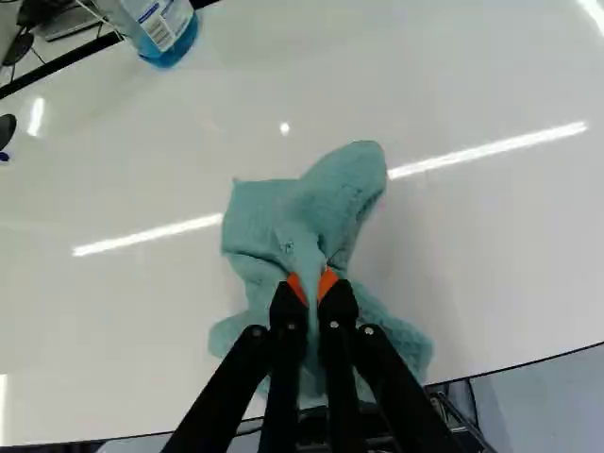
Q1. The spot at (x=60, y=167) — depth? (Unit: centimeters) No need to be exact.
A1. Approx. 33 cm.

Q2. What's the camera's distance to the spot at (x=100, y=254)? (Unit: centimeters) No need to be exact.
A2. Approx. 28 cm.

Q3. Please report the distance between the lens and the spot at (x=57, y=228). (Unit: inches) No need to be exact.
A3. Approx. 12 in.

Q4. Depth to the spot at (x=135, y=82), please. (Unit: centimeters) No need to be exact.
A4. Approx. 35 cm.

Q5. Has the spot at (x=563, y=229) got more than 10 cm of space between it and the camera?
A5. Yep.

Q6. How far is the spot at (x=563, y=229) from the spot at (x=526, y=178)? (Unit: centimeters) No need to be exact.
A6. Approx. 6 cm.

